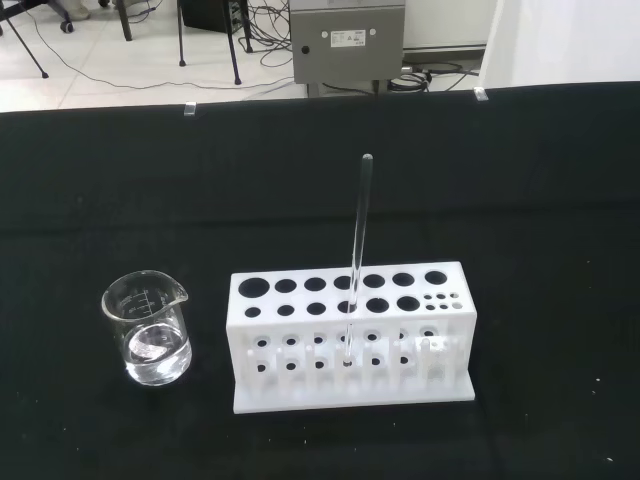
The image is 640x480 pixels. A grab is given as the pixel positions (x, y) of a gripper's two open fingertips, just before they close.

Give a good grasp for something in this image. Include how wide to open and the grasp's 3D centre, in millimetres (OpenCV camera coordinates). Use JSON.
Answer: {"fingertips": [[100, 330], [195, 299]], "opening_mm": 90, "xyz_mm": [-166, 71, 587]}

